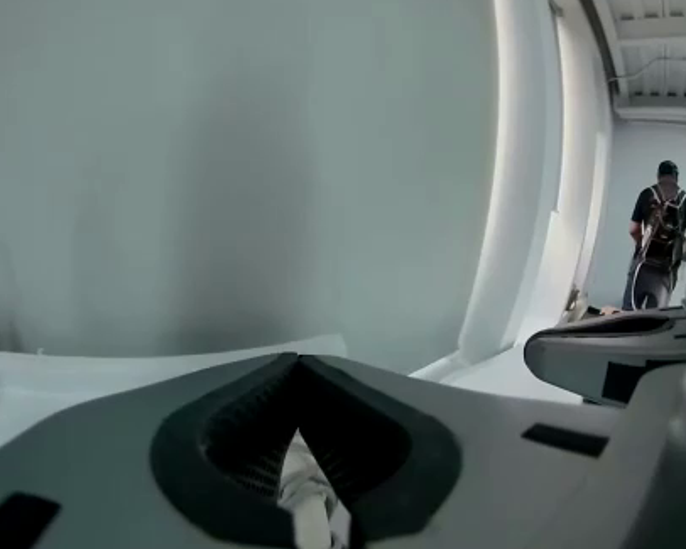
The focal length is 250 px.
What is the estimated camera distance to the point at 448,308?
901 millimetres

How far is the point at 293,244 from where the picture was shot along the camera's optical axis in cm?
46.9

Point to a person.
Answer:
(663, 230)

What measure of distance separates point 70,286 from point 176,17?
18.39 inches

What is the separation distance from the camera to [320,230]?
1.614 ft

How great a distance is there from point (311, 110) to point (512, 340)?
3.658ft

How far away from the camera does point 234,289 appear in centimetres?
43.3

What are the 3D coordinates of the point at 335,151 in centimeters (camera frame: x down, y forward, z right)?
(-23.4, 45.0, -0.9)

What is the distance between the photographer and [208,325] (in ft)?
1.413

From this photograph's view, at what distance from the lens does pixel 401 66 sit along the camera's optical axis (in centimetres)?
46.5

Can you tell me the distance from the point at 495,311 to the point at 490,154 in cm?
56.4

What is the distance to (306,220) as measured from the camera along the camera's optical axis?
0.468 m

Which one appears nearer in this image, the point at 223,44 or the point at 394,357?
the point at 223,44

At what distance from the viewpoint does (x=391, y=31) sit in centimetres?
42.0

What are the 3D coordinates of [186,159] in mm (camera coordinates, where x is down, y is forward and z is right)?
(-171, 312, -234)

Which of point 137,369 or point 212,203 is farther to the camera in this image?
point 212,203

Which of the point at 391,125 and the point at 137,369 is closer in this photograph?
the point at 137,369

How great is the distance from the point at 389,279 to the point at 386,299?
0.057 meters
